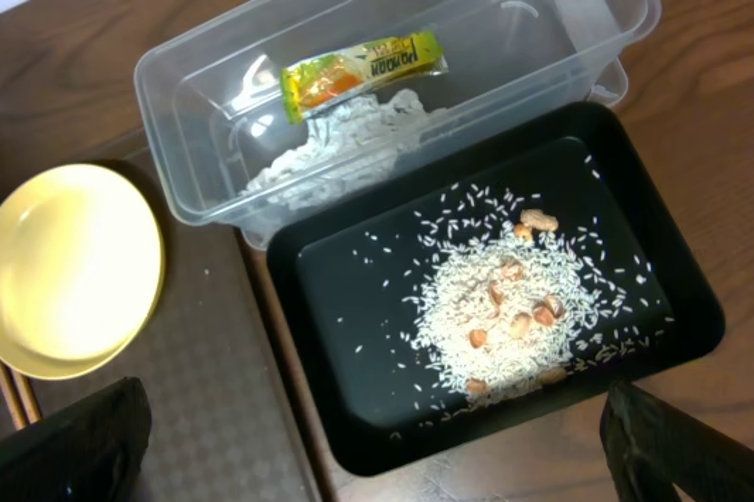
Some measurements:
Input: Lining up with the snack wrapper — what's the left/right and up/down move for the gripper?
A) left: 0.036 m and down: 0.046 m
B) right: 0.036 m and up: 0.046 m
C) right: 0.036 m and down: 0.046 m
D) left: 0.036 m and up: 0.046 m
Output: D) left: 0.036 m and up: 0.046 m
Input: The snack wrapper is how far from the camera?
A) 0.167 m
B) 0.541 m
C) 0.366 m
D) 0.248 m
Output: C) 0.366 m
Input: Camera view: the yellow plate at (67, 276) left or right of the gripper?
A) right
B) left
Output: B) left
Input: From the fingertips, how far forward (along the gripper axis) is the yellow plate?
A) 0.290 m
B) 0.409 m
Output: A) 0.290 m
